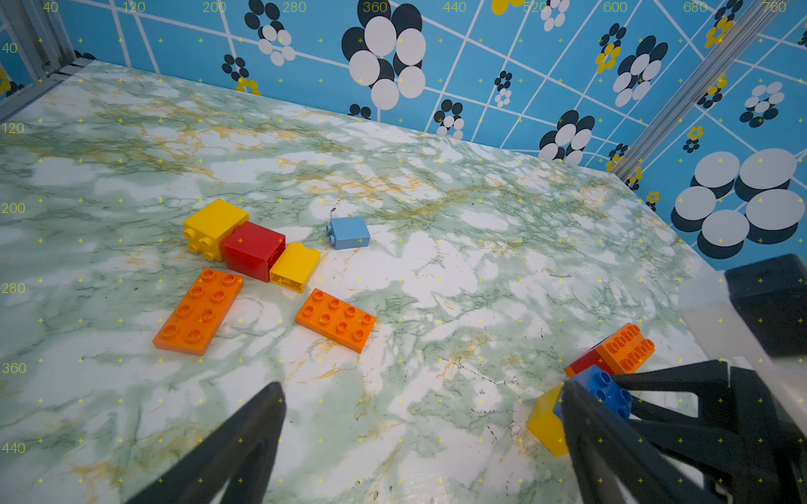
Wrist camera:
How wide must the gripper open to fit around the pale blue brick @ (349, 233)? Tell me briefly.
Around 5 cm, I'd say.

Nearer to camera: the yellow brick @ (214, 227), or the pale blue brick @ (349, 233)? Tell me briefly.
The yellow brick, it seems.

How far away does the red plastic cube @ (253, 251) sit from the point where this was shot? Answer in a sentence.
It's about 25 cm away.

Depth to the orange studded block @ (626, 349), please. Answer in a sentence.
I'd estimate 28 cm.

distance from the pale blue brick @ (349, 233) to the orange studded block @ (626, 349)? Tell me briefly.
30 cm

